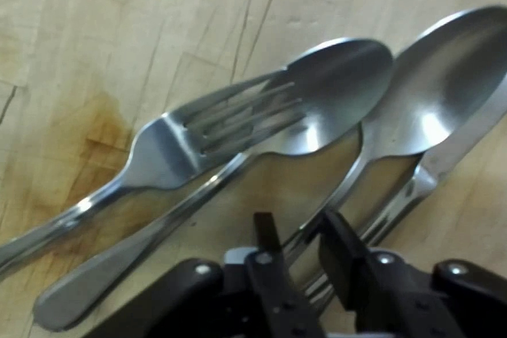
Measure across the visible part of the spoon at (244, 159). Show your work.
Physical span ≈ 17.3 cm
Opposite edges: (43, 326), (383, 44)
Span in pixels = √((383 - 43)² + (326 - 44)²) = 442 px
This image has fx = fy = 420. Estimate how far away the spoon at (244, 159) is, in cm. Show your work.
Depth = focal length · physical span / span in pixels = 420 · 17.3 / 442 = 16.4 cm
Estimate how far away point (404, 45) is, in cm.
16.4
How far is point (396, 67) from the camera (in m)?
0.162
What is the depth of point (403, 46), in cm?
16.4
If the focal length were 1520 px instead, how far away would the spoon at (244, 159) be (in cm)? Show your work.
Depth = focal length · physical span / span in pixels = 1520 · 17.3 / 442 = 59.5 cm
